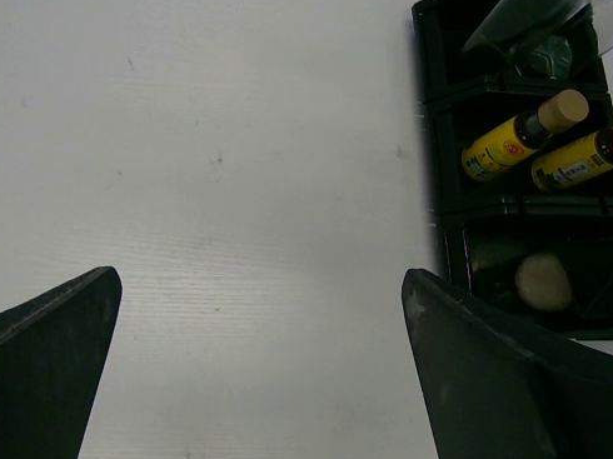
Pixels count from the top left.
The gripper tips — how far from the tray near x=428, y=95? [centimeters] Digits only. 41.2
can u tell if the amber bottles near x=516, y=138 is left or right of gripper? right
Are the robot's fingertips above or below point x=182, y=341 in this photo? above
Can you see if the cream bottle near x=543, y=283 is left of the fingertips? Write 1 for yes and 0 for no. 0
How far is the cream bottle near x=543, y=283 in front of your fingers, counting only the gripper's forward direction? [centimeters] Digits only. 16.8
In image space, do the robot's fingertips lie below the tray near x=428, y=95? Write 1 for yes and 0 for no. 1
